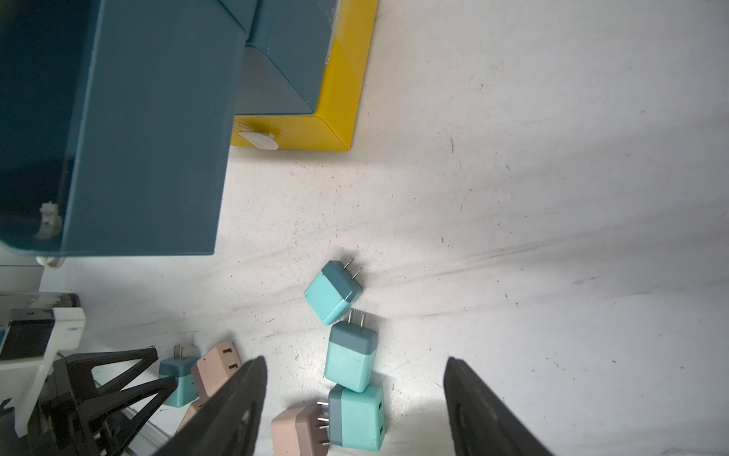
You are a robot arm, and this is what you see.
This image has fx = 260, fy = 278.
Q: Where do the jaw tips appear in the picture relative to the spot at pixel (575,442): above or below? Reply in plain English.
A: The jaw tips appear above the spot at pixel (575,442) in the picture.
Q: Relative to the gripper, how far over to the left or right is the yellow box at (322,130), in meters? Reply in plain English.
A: Estimate: 0.032 m left.
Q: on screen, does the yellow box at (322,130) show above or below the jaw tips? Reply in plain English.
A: In the photo, the yellow box at (322,130) is above the jaw tips.
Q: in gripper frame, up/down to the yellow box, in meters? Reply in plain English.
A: Just 0.057 m up.
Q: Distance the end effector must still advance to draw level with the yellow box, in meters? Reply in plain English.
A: Roughly 0.188 m ahead of the tips.
